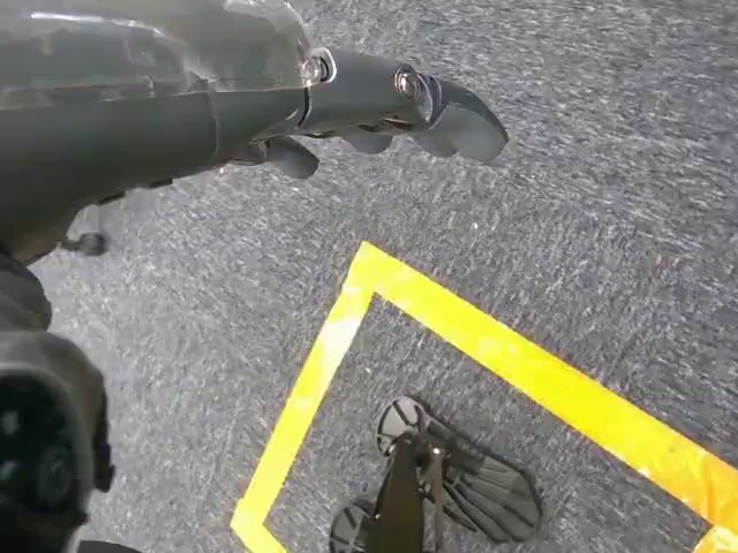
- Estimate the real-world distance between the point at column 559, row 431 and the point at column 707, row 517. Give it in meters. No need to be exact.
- ~0.14 m
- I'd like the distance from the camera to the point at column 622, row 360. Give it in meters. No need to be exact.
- ~0.45 m
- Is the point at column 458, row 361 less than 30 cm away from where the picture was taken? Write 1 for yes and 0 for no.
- 0
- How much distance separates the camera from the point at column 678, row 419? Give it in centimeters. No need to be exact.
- ~42 cm
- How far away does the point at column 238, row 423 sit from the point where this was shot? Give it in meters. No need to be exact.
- ~0.77 m
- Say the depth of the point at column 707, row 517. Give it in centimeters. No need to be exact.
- ~41 cm
